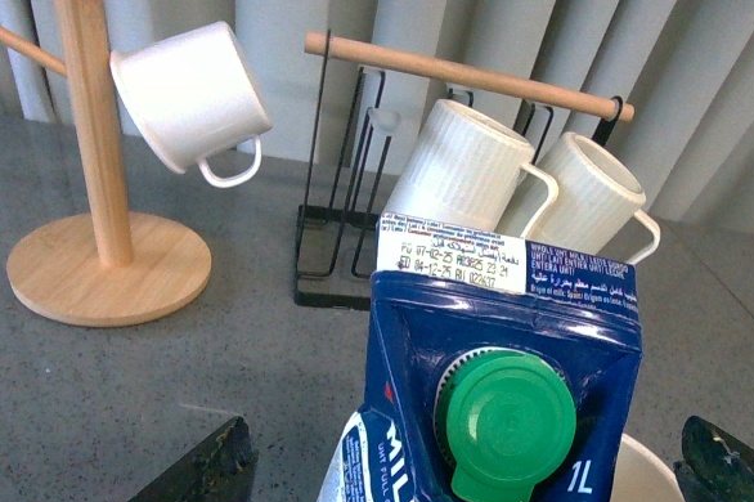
Query: For the next grasp on the milk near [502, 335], shift left or shift right?
Result: right
Query: my fingertips and the wooden mug tree: how far apart?
Result: 32.0 cm
Query: Measure the sideways offset of the small white cup from the jaws.
Result: left by 13.2 cm
Query: Using the camera on the wrist, should the hand be nudged up or down to point right at the small white cup?
Result: up
Query: Would moving the gripper 10 cm in its pointing direction leave it still before the small white cup? True or false?
Result: true
Query: How much farther forward along the approach axis is the milk than the fingertips?
Result: 1.8 cm
